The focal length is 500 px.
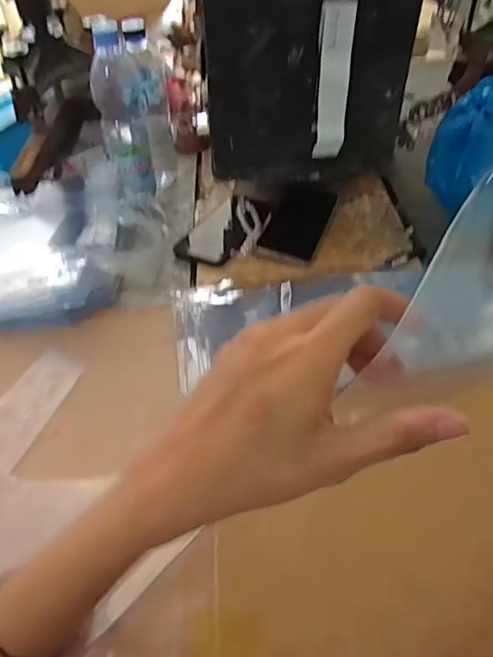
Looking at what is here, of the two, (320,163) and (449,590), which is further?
(320,163)

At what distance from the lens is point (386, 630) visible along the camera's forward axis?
0.344 m

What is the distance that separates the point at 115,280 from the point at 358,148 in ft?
1.061

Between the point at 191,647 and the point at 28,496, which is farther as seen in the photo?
the point at 28,496

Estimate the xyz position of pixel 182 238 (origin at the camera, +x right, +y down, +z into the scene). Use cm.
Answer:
(-9.0, -12.5, 69.5)

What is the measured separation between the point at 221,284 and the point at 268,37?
0.282 metres

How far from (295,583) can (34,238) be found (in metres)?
0.616

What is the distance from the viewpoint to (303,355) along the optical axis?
19.7 cm

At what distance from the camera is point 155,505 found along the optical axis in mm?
200

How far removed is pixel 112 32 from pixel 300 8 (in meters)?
0.286

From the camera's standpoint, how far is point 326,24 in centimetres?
46.7

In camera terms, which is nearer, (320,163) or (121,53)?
(320,163)

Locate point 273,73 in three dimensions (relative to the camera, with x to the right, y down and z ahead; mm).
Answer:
(26, -253, 499)

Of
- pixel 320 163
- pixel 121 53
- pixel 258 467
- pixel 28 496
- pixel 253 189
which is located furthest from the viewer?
pixel 253 189

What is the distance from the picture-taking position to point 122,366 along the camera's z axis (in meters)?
0.538

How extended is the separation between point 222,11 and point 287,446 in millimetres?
429

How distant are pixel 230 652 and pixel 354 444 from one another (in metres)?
0.233

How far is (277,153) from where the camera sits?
56.0 centimetres

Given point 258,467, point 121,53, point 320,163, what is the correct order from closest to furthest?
point 258,467
point 320,163
point 121,53

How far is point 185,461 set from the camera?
0.200 m

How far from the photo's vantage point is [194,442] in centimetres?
20.0

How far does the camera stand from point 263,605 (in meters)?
0.361

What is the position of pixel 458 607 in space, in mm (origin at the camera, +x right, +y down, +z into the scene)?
(145, 193, 355)
